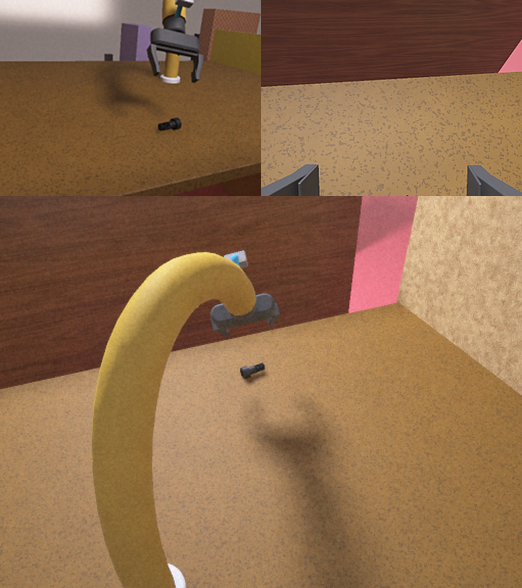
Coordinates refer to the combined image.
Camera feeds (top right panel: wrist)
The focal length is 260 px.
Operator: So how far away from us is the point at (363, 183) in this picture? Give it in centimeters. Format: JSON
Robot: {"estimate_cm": 29.9}
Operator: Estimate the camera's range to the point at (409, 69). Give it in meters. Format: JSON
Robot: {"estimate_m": 0.908}
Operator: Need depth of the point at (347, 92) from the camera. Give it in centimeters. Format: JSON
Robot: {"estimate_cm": 36.4}
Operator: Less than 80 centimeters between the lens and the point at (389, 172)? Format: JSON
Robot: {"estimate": true}
